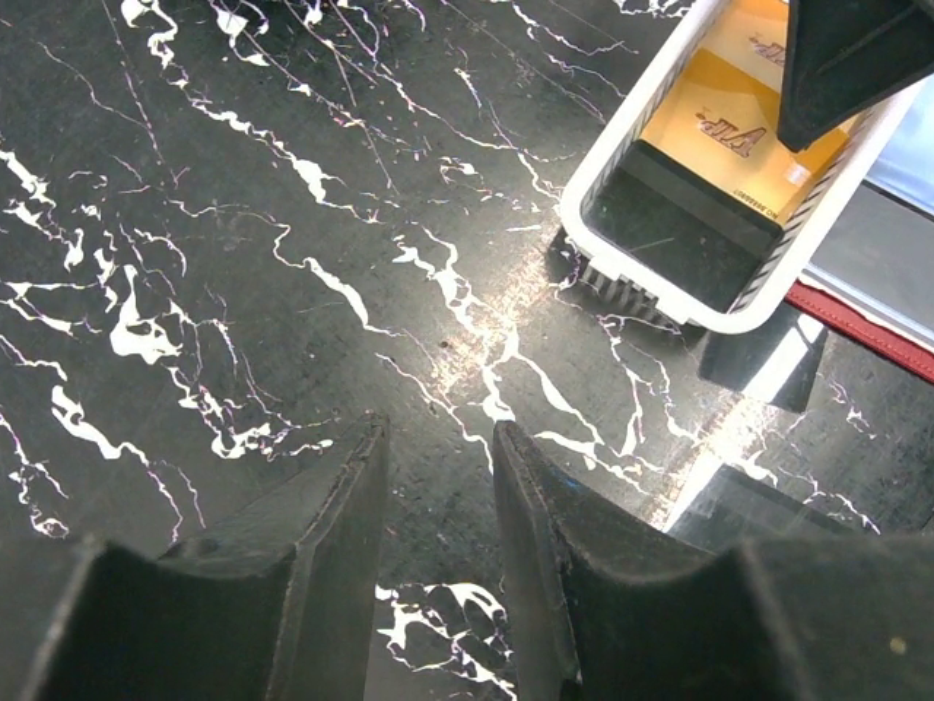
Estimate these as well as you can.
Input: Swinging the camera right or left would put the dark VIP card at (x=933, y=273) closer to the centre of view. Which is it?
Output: Right.
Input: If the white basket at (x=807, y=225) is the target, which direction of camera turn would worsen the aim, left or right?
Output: Left.
